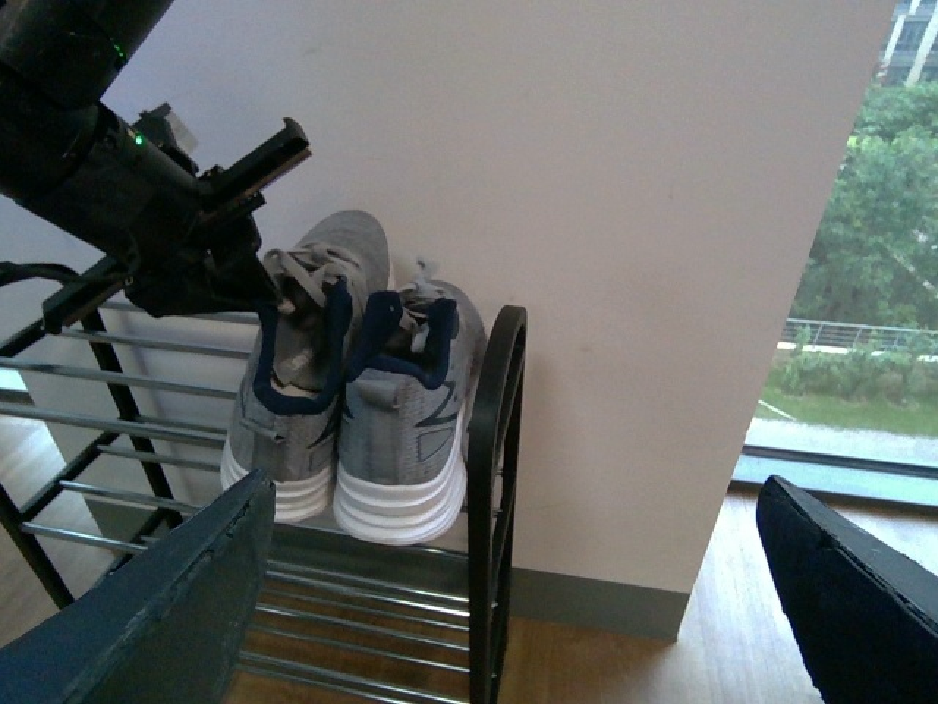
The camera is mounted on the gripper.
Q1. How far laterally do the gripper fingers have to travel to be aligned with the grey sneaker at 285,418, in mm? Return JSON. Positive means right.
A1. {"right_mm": -120}

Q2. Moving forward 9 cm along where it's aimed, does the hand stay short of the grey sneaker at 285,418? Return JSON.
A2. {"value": true}

